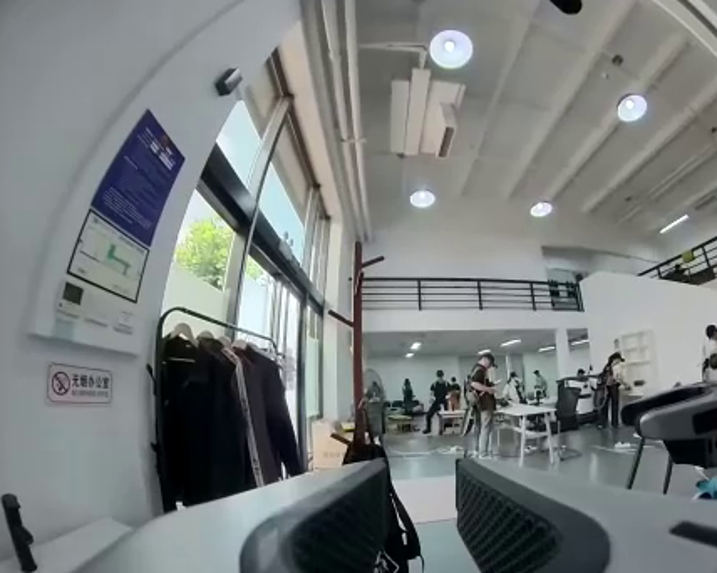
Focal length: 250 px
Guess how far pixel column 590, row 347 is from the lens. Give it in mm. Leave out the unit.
4297

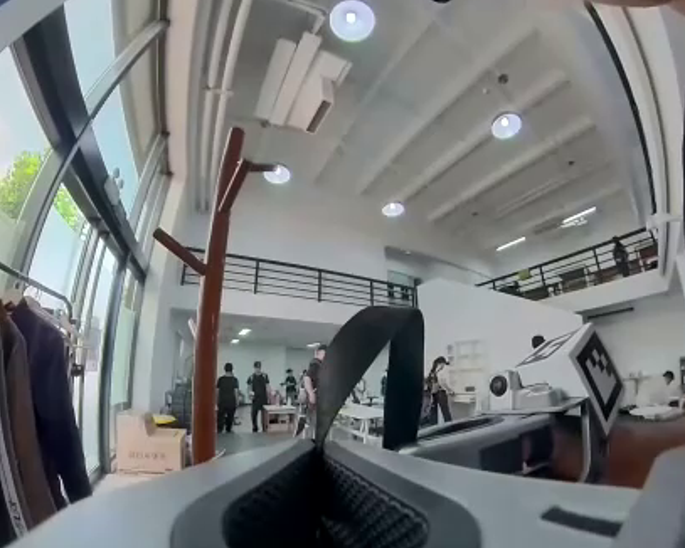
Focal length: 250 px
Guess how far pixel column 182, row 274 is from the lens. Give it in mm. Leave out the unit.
4424

